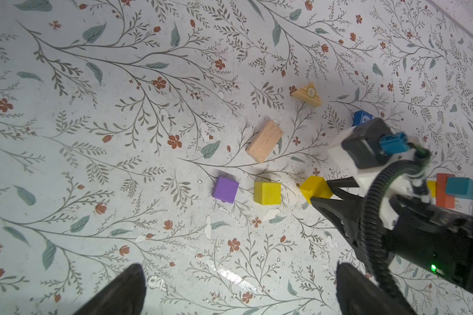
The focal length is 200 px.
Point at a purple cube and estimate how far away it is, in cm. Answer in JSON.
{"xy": [226, 186], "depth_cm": 28.7}
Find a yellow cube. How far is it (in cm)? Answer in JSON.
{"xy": [315, 188], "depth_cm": 29.1}
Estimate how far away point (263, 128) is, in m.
0.316
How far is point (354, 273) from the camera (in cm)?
8.3
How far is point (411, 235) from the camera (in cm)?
19.0
